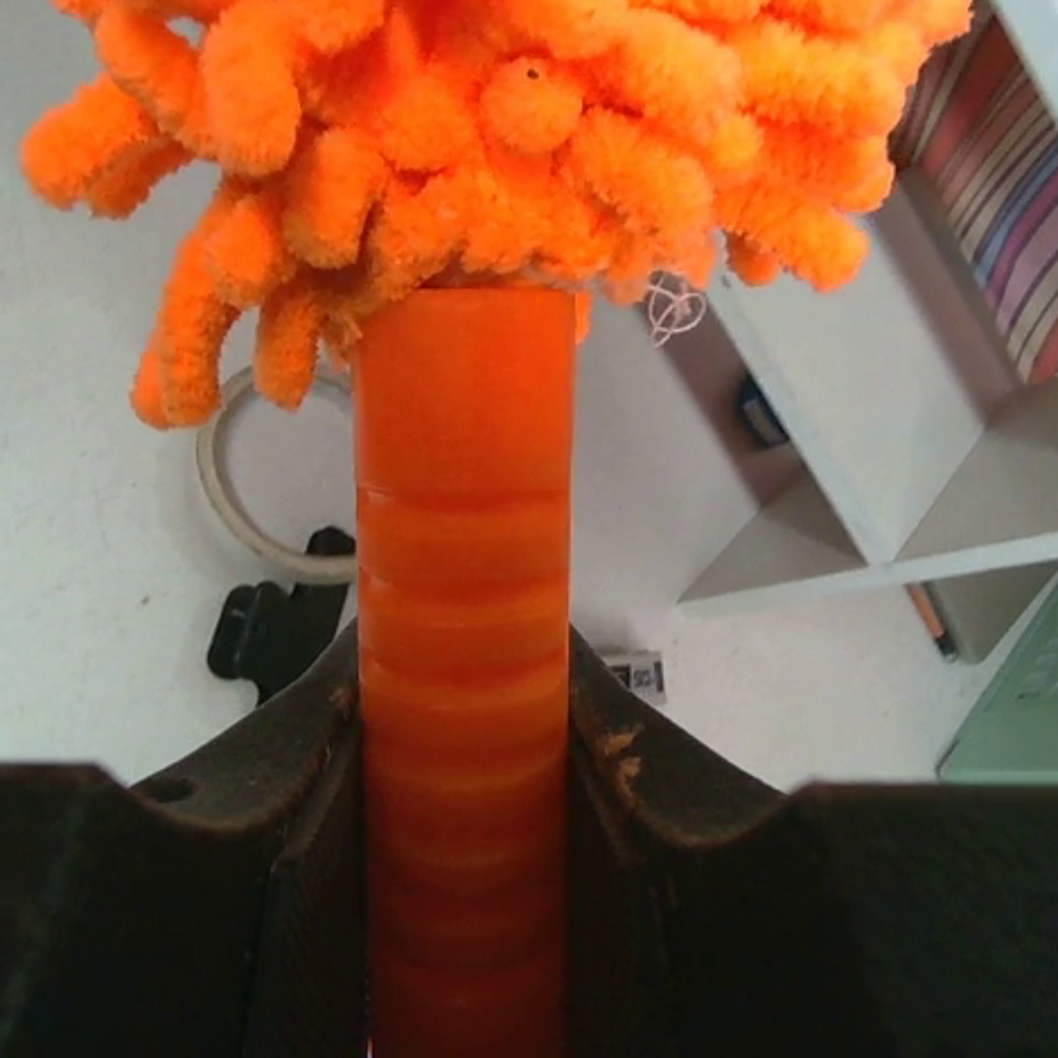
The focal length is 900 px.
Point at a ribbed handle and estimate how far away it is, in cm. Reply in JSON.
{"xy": [465, 371], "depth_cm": 8.5}
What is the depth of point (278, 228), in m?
0.08
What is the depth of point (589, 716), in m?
0.10
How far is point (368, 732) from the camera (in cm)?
9.8
